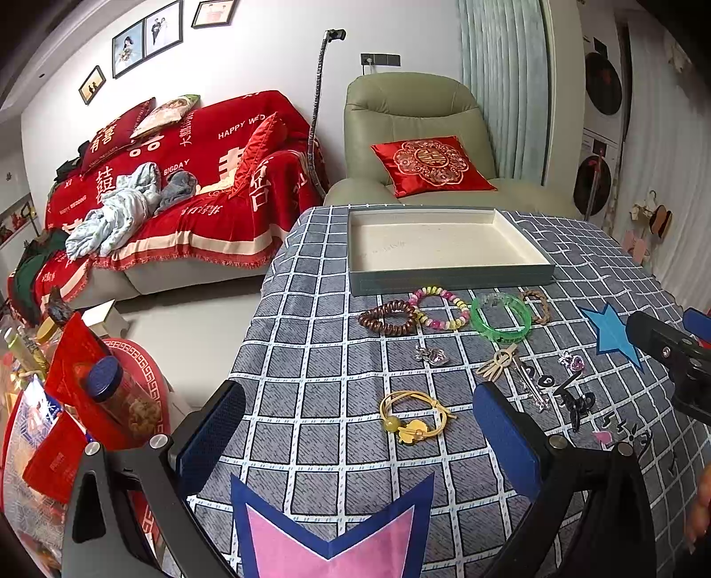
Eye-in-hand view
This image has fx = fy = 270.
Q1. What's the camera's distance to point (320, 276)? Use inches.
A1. 15 in

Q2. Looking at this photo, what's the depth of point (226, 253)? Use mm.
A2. 981 mm

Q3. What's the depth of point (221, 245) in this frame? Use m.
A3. 0.96 m

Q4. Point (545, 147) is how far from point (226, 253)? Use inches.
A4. 61 in

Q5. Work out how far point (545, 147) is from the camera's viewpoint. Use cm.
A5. 95 cm

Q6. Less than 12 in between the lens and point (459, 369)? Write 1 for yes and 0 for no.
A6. 1

